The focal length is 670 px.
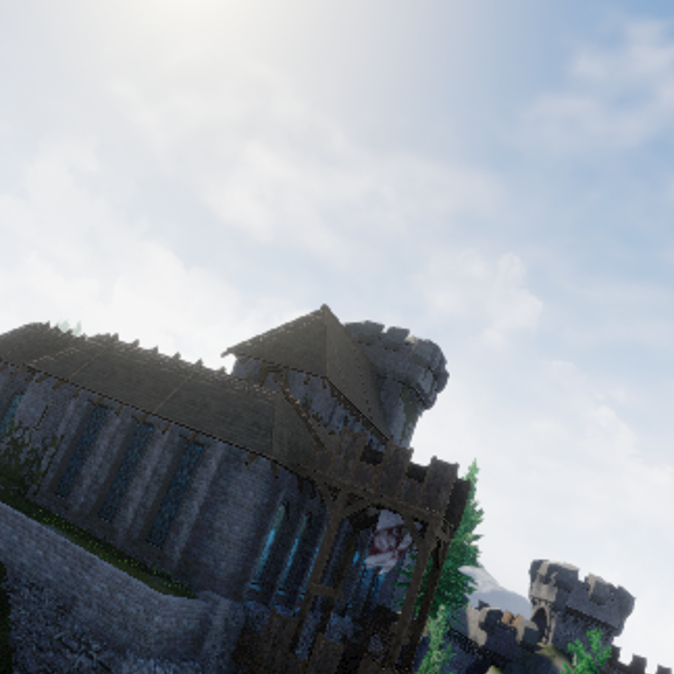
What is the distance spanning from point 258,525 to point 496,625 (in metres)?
42.4

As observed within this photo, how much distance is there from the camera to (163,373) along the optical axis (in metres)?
33.0

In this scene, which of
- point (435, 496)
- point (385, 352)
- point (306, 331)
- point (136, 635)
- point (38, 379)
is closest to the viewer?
point (136, 635)

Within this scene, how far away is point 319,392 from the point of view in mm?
39405

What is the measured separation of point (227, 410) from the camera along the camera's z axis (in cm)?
3043

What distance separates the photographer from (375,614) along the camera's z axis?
4622cm

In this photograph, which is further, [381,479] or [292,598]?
[292,598]

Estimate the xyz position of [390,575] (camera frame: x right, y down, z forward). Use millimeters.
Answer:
(3319, 16852, 49454)

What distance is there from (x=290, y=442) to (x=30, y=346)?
20.0 meters

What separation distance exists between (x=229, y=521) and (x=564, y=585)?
4536 cm

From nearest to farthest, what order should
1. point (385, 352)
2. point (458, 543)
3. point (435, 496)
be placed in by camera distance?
point (435, 496), point (458, 543), point (385, 352)

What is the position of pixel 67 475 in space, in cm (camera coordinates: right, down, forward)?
(-1329, 684, 3140)

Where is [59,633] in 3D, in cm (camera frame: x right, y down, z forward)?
(-998, 1060, 2313)

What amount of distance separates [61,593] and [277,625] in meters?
8.84

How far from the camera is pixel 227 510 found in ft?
92.6

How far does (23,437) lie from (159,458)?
8.91 m

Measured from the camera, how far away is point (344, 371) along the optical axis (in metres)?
43.7

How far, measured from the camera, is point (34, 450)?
32.6 metres

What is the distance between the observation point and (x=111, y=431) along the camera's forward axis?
102ft

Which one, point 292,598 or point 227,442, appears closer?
point 227,442

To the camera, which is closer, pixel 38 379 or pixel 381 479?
pixel 381 479

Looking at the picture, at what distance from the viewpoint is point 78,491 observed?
100 ft

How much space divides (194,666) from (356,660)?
7919 millimetres
